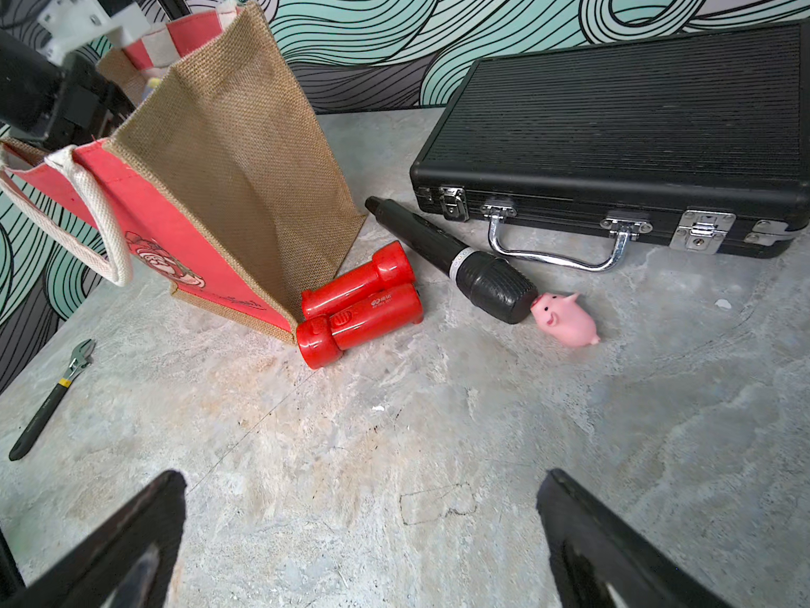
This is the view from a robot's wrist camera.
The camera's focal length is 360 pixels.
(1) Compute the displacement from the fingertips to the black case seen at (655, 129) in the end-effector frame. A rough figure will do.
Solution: Right: 0.25 m, up: 0.07 m, forward: 0.26 m.
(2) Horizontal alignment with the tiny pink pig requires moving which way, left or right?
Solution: Right.
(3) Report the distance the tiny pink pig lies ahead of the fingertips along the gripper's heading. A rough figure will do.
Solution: About 0.17 m.
